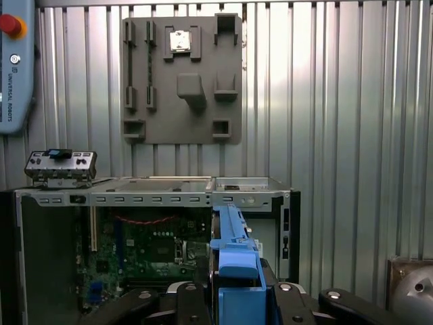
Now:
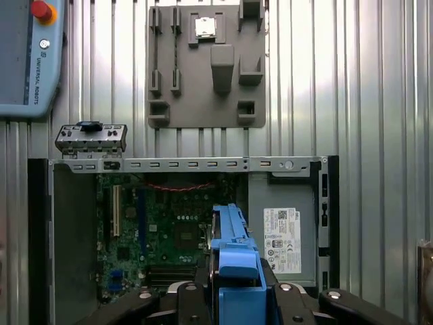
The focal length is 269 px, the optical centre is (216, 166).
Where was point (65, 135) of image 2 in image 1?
[34, 162]
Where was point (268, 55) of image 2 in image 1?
[245, 68]
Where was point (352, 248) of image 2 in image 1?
[324, 261]
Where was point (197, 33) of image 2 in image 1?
[171, 47]
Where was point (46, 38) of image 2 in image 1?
[16, 53]
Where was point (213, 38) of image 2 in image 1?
[188, 53]
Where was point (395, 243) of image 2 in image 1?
[366, 257]
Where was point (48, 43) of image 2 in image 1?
[19, 58]
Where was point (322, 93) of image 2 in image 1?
[299, 107]
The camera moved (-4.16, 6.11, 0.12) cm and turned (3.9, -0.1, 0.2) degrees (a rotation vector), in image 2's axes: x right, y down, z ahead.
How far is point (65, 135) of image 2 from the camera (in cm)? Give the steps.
In image 1: (34, 162)
Lens distortion: small
With the camera's turn undone = (34, 162) rotated by (-3.9, 0.1, -0.2) degrees = (34, 181)
Disparity in y = 181 - 135 = 46 px
Pixels from centre = 181 - 166 = 15 px
Depth = (focal length * move down - pixels from centre * move ahead) / disparity = (269 * 6.11 - 15 * 0.12) / 46 = (1643.59 - 1.8) / 46 = 1641.79 / 46 = 35.7 cm
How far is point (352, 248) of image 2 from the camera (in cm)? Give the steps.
In image 1: (324, 261)
Lens distortion: small
With the camera's turn undone = (324, 261) rotated by (-3.9, 0.1, -0.2) degrees = (328, 282)
Disparity in y = 282 - 248 = 34 px
Pixels from centre = 282 - 166 = 116 px
Depth = (focal length * move down - pixels from centre * move ahead) / disparity = (269 * 6.11 - 116 * 0.12) / 34 = (1643.59 - 13.92) / 34 = 1629.67 / 34 = 47.9 cm
